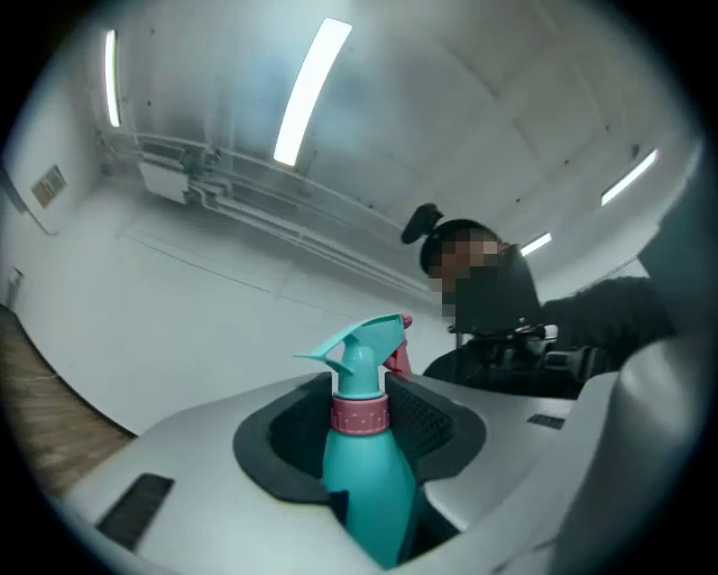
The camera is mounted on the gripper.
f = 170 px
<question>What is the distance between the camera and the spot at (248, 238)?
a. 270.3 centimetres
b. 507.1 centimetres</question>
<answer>a</answer>
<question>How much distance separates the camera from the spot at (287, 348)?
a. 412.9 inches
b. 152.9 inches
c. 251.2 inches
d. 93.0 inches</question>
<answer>d</answer>
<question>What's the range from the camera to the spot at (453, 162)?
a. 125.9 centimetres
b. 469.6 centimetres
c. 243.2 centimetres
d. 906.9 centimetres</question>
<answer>c</answer>
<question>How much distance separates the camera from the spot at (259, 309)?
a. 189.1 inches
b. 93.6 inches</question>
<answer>b</answer>
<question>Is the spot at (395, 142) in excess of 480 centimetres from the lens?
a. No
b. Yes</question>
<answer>a</answer>
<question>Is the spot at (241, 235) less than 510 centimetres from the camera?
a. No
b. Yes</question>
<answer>b</answer>
